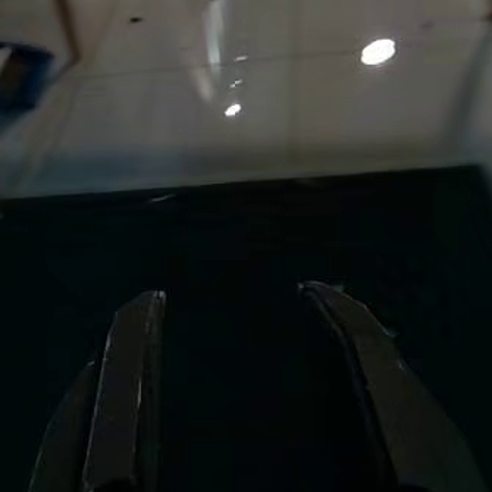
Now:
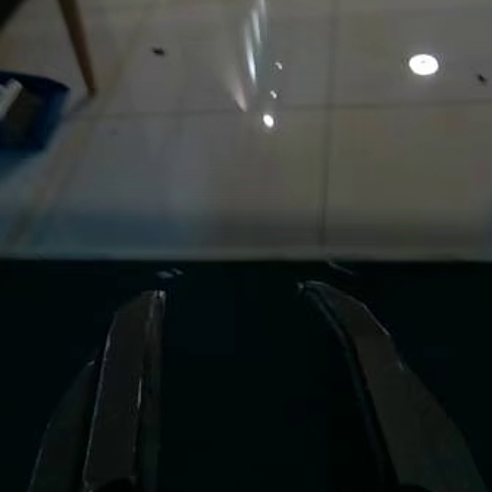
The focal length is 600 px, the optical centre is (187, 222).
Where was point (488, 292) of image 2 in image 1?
[435, 191]
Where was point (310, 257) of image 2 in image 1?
[284, 176]
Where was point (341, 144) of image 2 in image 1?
[305, 86]
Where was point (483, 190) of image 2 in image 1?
[429, 113]
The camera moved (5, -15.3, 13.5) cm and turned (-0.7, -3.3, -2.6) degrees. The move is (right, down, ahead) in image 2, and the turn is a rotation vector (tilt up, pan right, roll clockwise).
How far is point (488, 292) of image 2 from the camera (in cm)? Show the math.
In image 1: (435, 191)
Lens distortion: small
With the camera's turn undone = (435, 191) rotated by (0.7, 3.3, 2.6) degrees = (478, 195)
Shift in y = 195 - 292 = -97 px
Pixels from centre = 195 - 222 = -27 px
Depth = (focal length * move down - pixels from centre * move ahead) / shift = (600 * (-15.3) - (-27) * 13.5) / (-97) = (-9180 - (-364.5)) / (-97) = -8815.5 / (-97) = 90.9 cm
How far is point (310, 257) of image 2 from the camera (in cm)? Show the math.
In image 1: (284, 176)
Lens distortion: small
With the camera's turn undone = (284, 176) rotated by (0.7, 3.3, 2.6) degrees = (322, 173)
Shift in y = 173 - 257 = -84 px
Pixels from centre = 173 - 222 = -49 px
Depth = (focal length * move down - pixels from centre * move ahead) / shift = (600 * (-15.3) - (-49) * 13.5) / (-84) = (-9180 - (-661.5)) / (-84) = -8518.5 / (-84) = 101.4 cm
